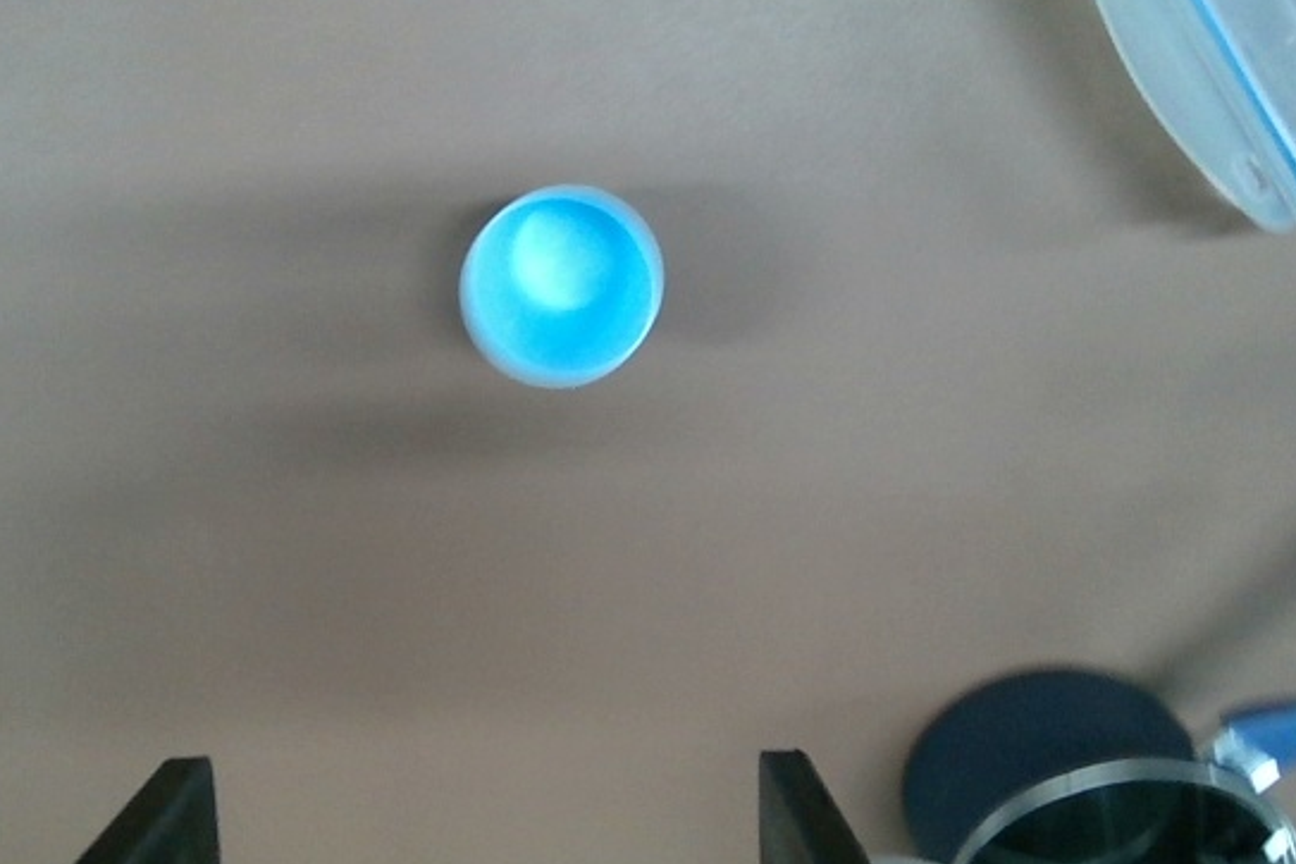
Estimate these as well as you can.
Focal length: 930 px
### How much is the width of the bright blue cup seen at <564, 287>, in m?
My estimate is 0.088 meters.

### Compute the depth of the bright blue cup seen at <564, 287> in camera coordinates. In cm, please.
It's 41.2 centimeters away.

